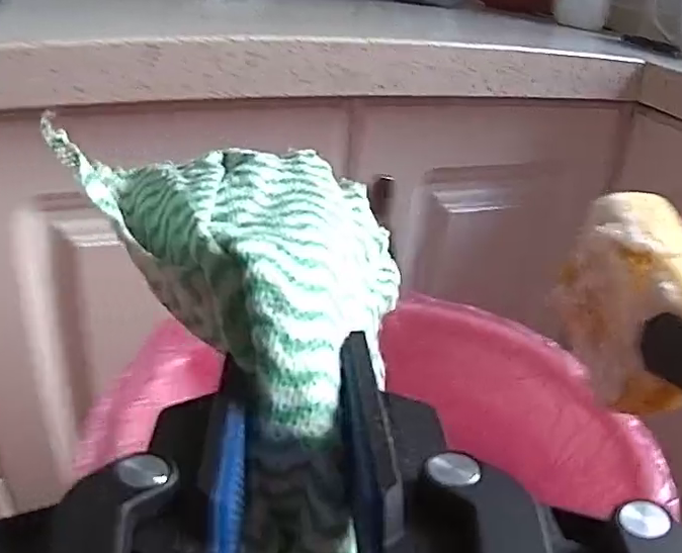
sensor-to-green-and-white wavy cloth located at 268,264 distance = 11.2 cm
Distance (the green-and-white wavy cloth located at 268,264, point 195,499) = 4.7 cm
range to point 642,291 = 17.3 cm
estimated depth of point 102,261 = 41.7 cm
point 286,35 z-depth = 37.0 cm
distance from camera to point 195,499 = 7.8 cm
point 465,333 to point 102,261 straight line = 25.1 cm
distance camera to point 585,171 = 56.5 cm
